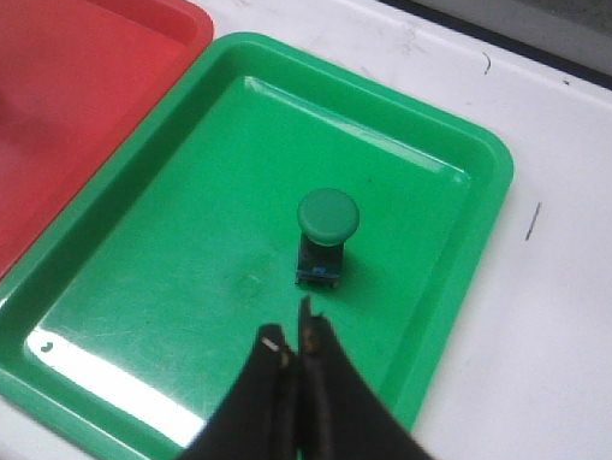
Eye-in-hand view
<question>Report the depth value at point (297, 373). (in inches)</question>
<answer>3.7</answer>
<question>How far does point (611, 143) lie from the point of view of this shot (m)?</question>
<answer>0.504</answer>
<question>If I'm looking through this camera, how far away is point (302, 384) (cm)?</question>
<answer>9.3</answer>
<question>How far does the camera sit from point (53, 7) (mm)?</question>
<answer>520</answer>
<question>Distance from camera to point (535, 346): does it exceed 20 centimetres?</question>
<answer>Yep</answer>
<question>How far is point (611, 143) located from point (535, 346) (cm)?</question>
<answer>20.4</answer>
